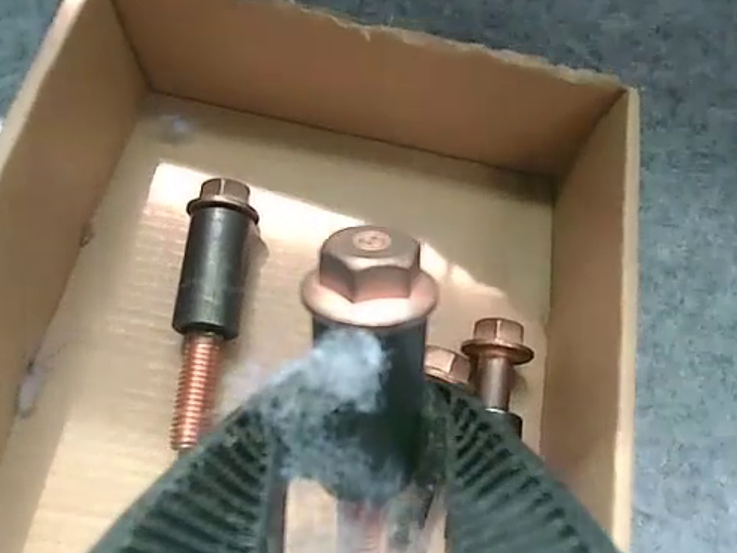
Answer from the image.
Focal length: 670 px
distance between the surface at [581, 322] and the box at pixel [357, 74] ... 9.5 cm
the box at pixel [357, 74] z distance from camera ... 19.7 cm
farther one between the surface at [225, 8] and the surface at [427, 8] ... the surface at [427, 8]
